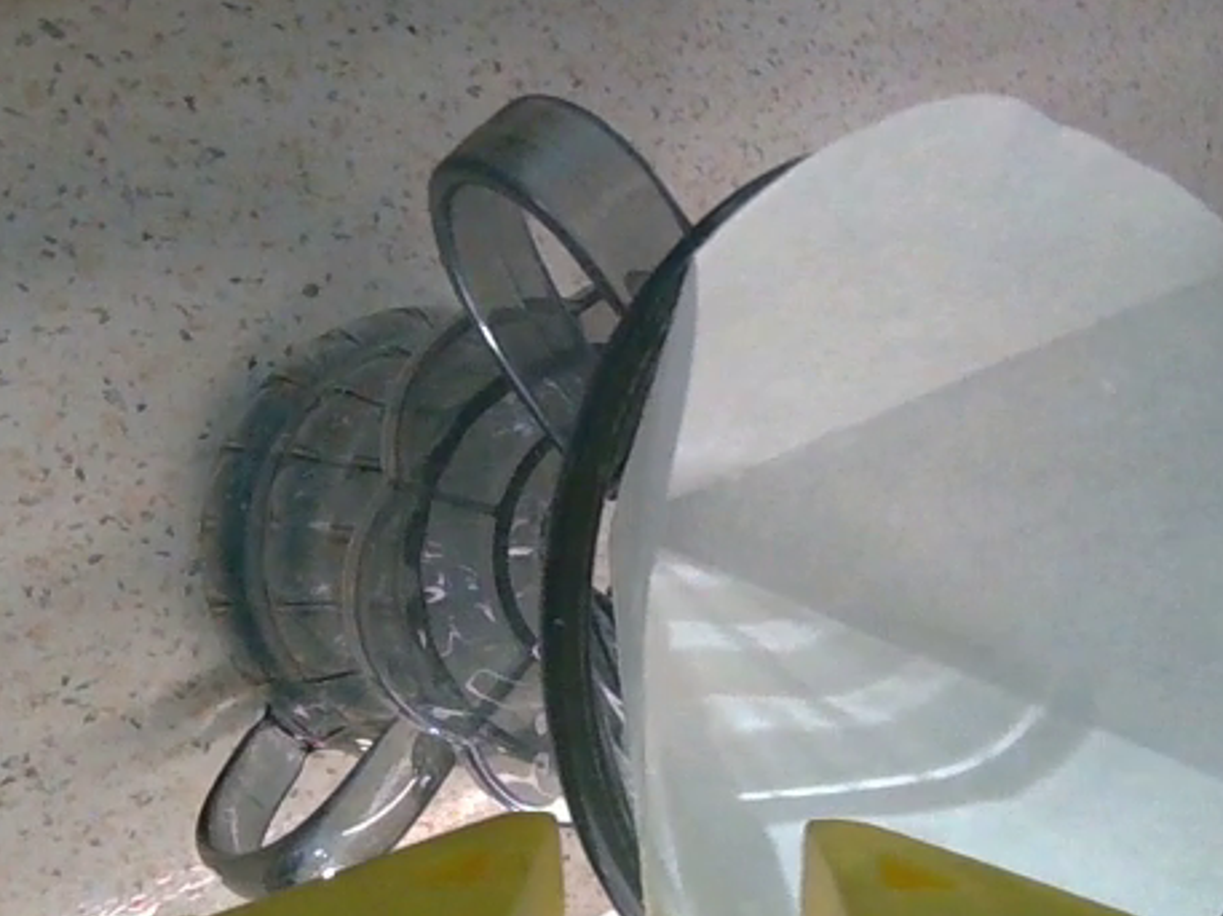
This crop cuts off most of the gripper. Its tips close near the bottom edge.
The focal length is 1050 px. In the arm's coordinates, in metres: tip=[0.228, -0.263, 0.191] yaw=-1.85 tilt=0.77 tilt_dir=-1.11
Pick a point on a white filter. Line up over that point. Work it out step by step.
White filter: pixel (962, 528)
Where the gripper would land: (638, 850)
Error right in the picture ~ 0.056 m
Error up in the picture ~ 0.031 m
Picture right, in the arm's axes = (cos(yaw), sin(yaw)) = (cos(-1.85), sin(-1.85)) = (-0.276, -0.961)
Picture up, in the arm's axes = (-sin(yaw), cos(yaw)) = (0.961, -0.276)
Move = error right * picture right + error up * picture up = 0.056 * (-0.276, -0.961) + 0.031 * (0.961, -0.276) = (0.014, -0.062) m
Target = tip + move = (0.228, -0.263) + (0.014, -0.062) = (0.242, -0.325) m
Length of the move = sqrt(0.014**2 + (-0.062)**2) = 0.064 m
Lined up to begin with (within 0.02 m)? 0.064 >= 0.02, so no
